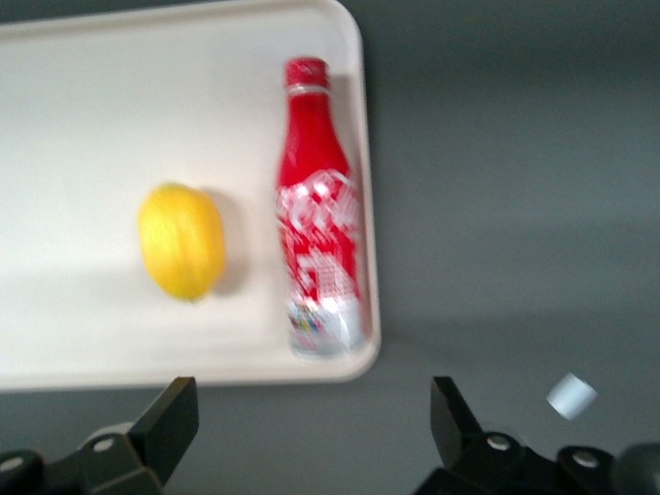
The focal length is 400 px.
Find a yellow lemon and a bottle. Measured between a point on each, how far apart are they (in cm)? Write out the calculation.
Yellow lemon: pixel (179, 222), depth ≈ 24.9 cm
Bottle: pixel (317, 195), depth ≈ 24.0 cm
Difference in the image plane ≈ 8.8 cm
Depth difference = 24.9 − 24.0 = 0.9 cm
Distance = √(difference in the image plane² + depth difference²) = √(8.8² + 0.9²) = 8.8 cm
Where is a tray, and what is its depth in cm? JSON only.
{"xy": [125, 102], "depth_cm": 28.9}
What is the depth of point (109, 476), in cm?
7.9
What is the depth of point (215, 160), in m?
0.290
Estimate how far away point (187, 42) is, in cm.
28.1
